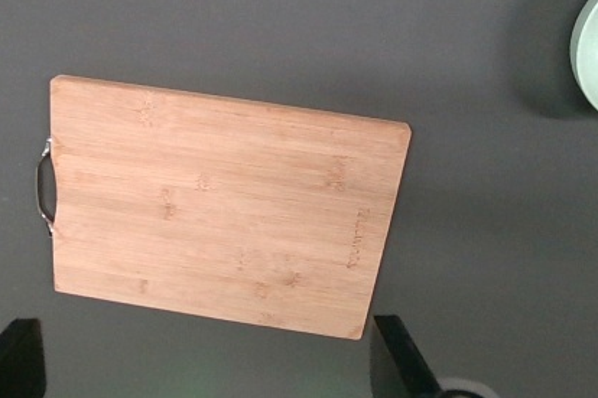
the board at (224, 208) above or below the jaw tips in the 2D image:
Above.
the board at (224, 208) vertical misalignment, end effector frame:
Down by 0.035 m.
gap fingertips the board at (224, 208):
0.378 m.
